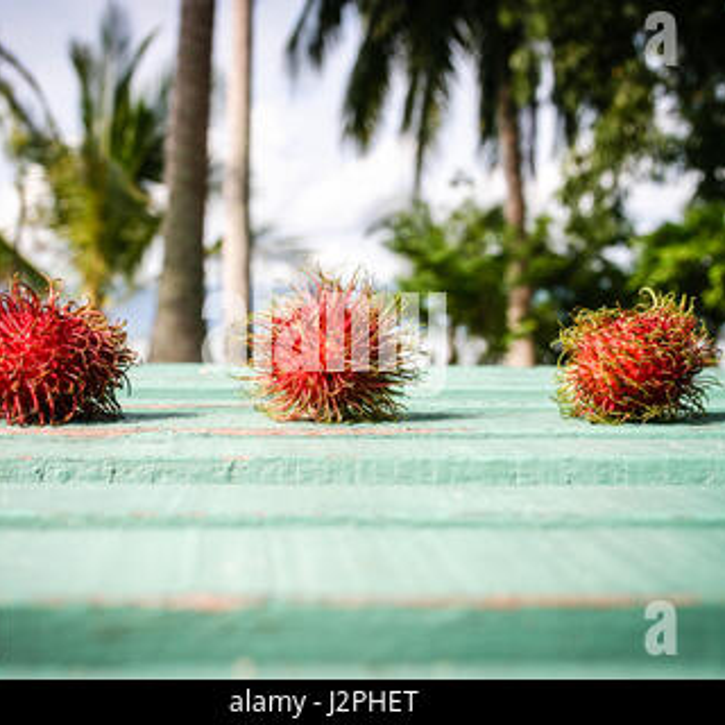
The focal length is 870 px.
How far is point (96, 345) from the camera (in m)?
0.306
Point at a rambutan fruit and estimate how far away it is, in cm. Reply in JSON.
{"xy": [334, 352], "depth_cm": 30.2}
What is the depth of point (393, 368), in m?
0.307
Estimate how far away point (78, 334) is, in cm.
30.4
